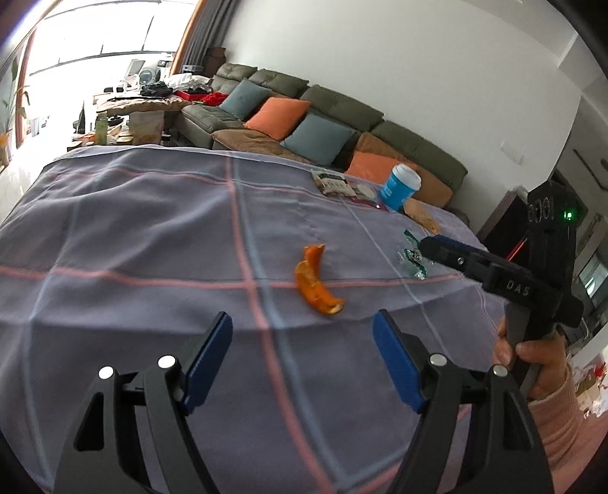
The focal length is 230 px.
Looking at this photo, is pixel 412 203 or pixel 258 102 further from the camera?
pixel 258 102

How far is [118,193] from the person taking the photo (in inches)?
6.31

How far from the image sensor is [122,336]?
0.303ft

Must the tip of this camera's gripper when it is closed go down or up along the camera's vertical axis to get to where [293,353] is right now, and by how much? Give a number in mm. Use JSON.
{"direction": "down", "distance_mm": 29}

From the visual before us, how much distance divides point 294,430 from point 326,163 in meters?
1.535

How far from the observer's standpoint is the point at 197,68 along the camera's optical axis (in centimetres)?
223.9

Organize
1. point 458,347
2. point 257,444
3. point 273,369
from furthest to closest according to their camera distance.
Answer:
1. point 458,347
2. point 273,369
3. point 257,444

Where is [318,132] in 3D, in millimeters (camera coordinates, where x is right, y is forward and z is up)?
(87, 1450, 823)

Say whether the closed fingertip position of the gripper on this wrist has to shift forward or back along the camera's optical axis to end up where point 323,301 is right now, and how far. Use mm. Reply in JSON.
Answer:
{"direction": "forward", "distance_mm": 40}

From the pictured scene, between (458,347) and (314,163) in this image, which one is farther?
(314,163)

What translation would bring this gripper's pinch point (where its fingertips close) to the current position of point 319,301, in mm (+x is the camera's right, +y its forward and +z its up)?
(10, 40, -2)

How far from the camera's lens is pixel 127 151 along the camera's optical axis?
20.7 cm

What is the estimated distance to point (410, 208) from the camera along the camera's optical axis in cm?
41.7

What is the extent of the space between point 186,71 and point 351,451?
3.786 m

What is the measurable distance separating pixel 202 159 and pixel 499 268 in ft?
1.052

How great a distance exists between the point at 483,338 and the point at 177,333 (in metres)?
0.342

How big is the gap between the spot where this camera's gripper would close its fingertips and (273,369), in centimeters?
3.9

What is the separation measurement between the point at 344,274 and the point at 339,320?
0.179 feet

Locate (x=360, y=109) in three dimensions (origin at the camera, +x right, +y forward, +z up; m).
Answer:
(0.408, 1.486, 1.071)

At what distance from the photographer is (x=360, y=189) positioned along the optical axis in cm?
38.4

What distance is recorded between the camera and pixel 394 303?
21.3cm

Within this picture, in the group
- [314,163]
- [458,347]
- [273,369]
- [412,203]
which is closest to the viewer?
[273,369]

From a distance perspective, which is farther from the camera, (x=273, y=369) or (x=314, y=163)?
(x=314, y=163)

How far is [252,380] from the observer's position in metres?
0.116

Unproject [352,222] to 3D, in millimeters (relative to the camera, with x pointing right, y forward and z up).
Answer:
(60, 298, 39)

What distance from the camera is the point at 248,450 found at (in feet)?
0.279

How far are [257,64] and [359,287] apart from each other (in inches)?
119.69
